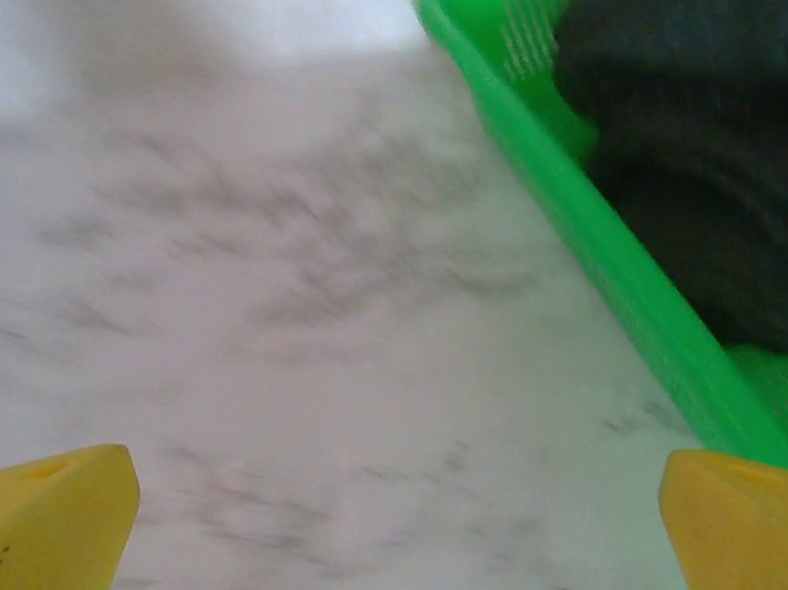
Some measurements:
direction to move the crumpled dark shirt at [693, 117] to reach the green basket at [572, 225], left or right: left
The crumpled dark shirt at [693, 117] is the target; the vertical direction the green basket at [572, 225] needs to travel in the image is up.
